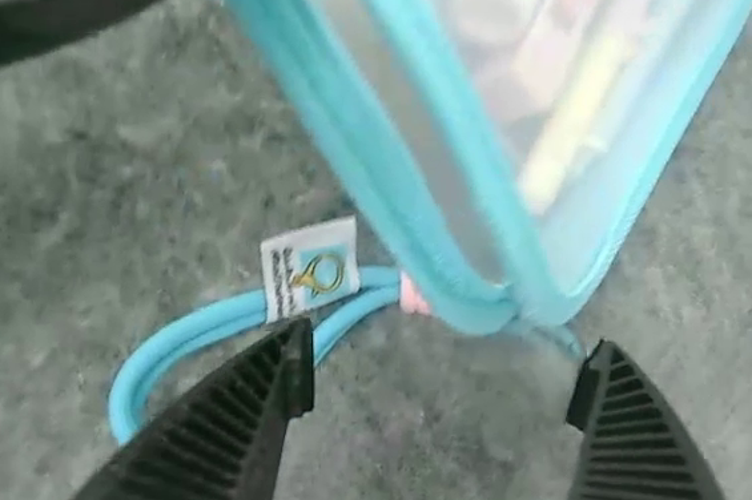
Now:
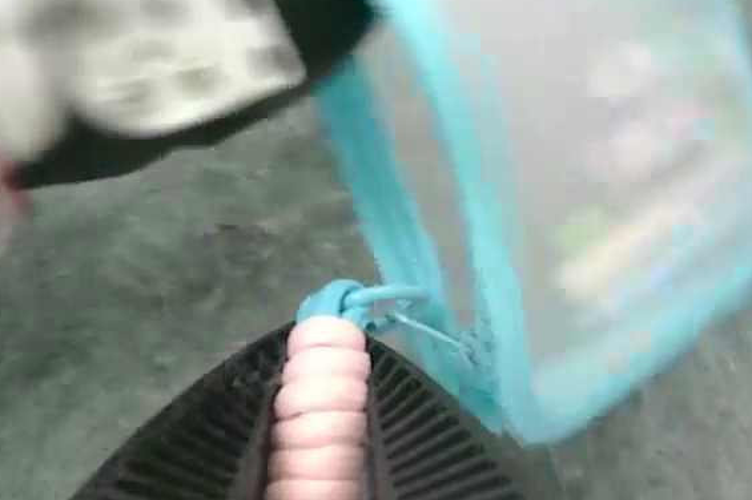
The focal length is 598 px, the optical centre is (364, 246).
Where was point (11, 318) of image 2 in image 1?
out of view
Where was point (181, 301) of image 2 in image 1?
[14, 231]
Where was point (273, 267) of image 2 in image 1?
[142, 189]
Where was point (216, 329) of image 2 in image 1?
[63, 268]
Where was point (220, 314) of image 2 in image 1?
[69, 249]
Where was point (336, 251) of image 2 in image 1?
[224, 171]
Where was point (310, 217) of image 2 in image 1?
[194, 126]
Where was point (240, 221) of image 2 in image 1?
[97, 128]
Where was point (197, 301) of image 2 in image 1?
[37, 231]
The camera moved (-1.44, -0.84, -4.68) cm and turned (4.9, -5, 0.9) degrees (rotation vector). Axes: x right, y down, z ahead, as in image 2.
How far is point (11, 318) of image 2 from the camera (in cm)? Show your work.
Match in image 1: out of view, so can't triangulate
Estimated depth ≈ 21.1 cm
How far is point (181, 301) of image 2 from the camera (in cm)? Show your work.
Match in image 1: (14, 231)
Lens distortion: small
With the camera's turn undone = (14, 231) rotated by (-4.9, 5, -0.9) degrees = (80, 287)
Disparity in x = 80 - 181 = -101 px
Pixels from centre = 80 - 364 = -284 px
Depth = (focal length * move right - pixels from centre * move ahead) / disparity = (598 * (-1.44) - (-284) * (-4.68)) / (-101) = (-861.12 - 1329.12) / (-101) = -2190.24 / (-101) = 21.7 cm
